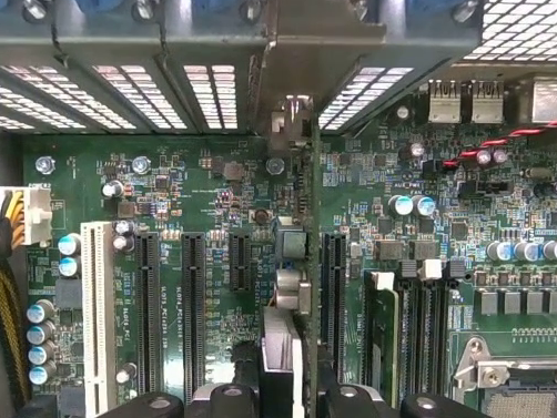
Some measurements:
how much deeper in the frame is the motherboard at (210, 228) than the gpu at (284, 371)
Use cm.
8.3 centimetres.
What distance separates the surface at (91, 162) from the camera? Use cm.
Around 18.8 centimetres.
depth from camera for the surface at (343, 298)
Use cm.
Maybe 19.3 centimetres.
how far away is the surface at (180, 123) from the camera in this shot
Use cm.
That's 16.7 centimetres.
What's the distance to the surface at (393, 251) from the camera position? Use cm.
19.4 centimetres.
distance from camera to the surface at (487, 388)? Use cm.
20.0 centimetres or so.
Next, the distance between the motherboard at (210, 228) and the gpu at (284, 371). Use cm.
Straight line: 9.5 centimetres.
